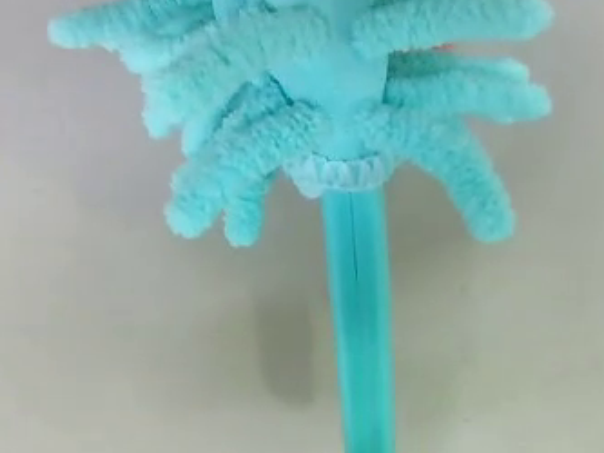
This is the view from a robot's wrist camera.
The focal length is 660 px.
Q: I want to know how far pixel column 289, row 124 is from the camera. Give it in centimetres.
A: Maybe 10.7 centimeters.
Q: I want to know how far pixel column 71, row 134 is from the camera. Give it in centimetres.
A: Maybe 19.0 centimeters.
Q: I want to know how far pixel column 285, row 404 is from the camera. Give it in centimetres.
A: Maybe 21.0 centimeters.
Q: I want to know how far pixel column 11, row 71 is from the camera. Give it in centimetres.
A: Maybe 18.6 centimeters.
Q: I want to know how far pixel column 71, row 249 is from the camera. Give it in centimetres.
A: Maybe 20.2 centimeters.
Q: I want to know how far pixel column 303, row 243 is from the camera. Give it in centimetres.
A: Maybe 19.2 centimeters.
